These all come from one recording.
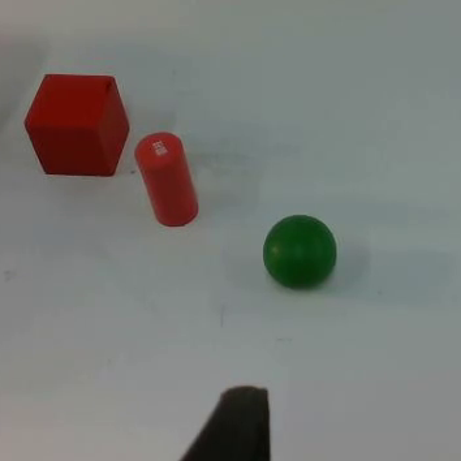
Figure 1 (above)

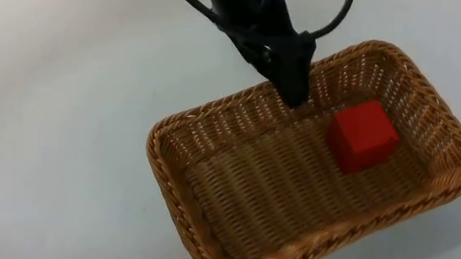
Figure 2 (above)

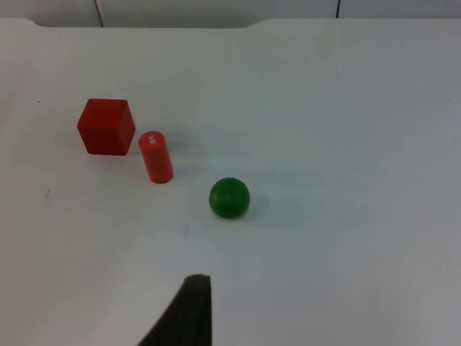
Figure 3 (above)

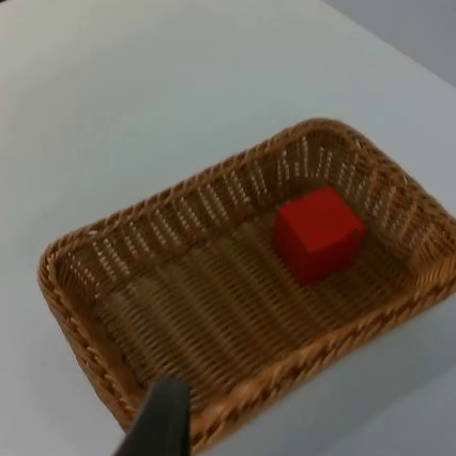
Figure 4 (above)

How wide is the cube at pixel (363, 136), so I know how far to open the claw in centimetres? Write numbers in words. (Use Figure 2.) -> Seven centimetres
